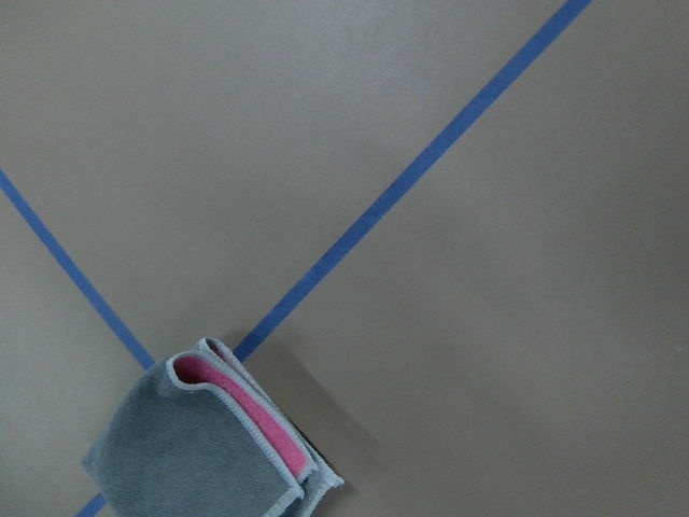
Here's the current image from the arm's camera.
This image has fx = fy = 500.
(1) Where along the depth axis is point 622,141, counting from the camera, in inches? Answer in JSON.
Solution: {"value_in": 10}
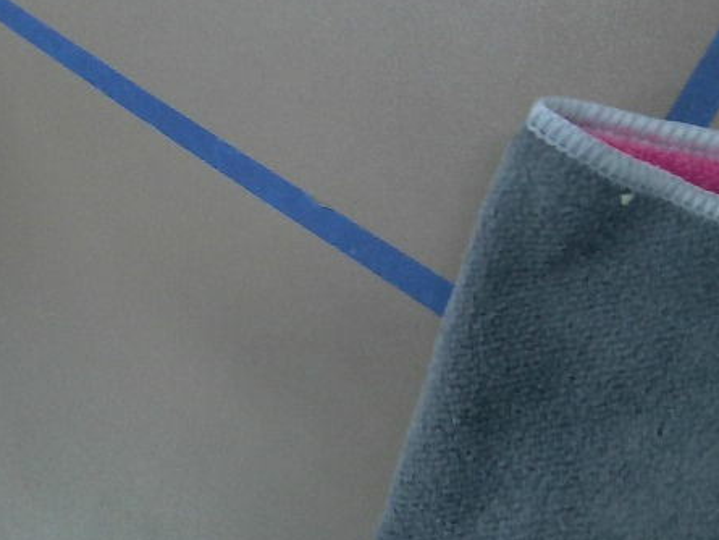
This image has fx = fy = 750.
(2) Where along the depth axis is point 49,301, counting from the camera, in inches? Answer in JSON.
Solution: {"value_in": 12}
